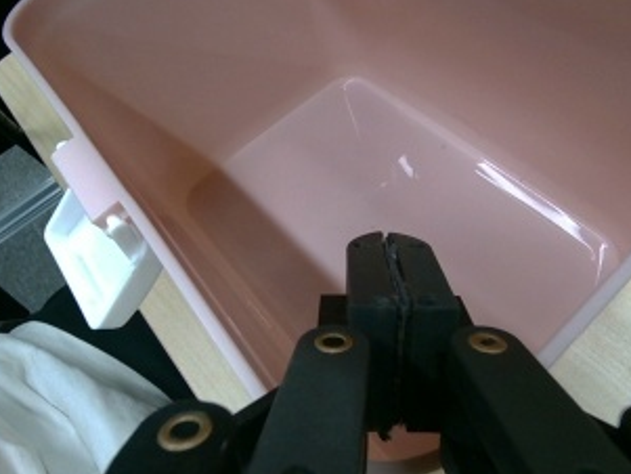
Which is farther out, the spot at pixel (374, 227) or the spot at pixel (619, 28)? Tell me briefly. the spot at pixel (374, 227)
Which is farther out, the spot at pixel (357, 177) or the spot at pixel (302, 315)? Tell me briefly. the spot at pixel (357, 177)
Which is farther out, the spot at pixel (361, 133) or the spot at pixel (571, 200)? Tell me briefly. the spot at pixel (361, 133)
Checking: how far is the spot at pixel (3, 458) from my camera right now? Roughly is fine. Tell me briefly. 9 inches or so.
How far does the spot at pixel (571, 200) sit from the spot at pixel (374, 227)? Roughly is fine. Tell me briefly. Approximately 4 inches.
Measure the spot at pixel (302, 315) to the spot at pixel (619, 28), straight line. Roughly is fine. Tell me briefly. Roughly 7 inches.
